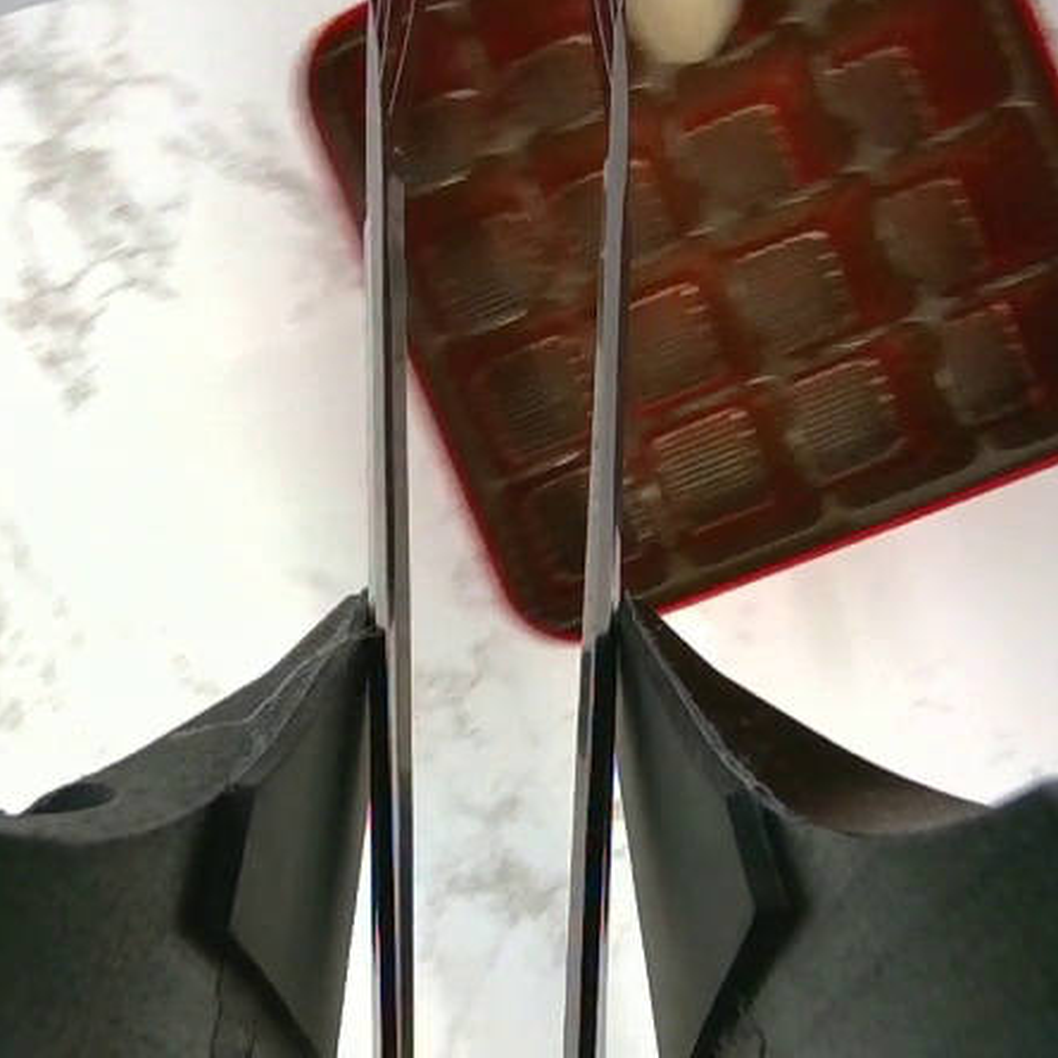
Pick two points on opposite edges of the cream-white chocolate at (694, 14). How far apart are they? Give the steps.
Actual size ≈ 3.1 cm
Opposite edges: (628, 14), (738, 14)
Apparent size = 738 − 628 = 110 px
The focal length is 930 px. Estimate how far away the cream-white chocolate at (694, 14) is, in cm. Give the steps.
Depth = focal length × actual size ÷ apparent size = 930 × 3.1 ÷ 110 = 26.2 cm
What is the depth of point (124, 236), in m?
0.317
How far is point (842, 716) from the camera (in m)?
0.299
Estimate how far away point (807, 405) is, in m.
0.289
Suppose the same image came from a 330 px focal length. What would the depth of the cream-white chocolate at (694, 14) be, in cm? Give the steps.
Depth = focal length × actual size ÷ apparent size = 330 × 3.1 ÷ 110 = 9.3 cm
